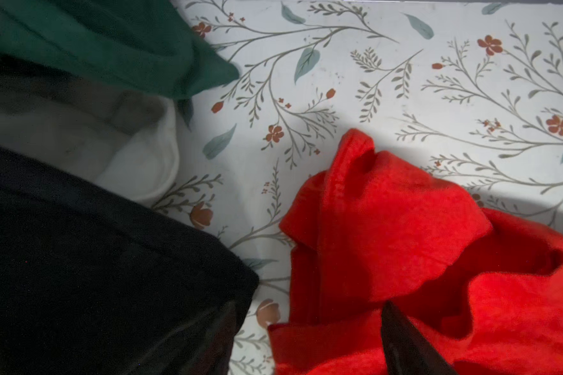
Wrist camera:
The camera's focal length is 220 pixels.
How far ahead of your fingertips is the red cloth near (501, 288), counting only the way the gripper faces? 0.014 metres.
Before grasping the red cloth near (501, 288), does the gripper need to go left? No.
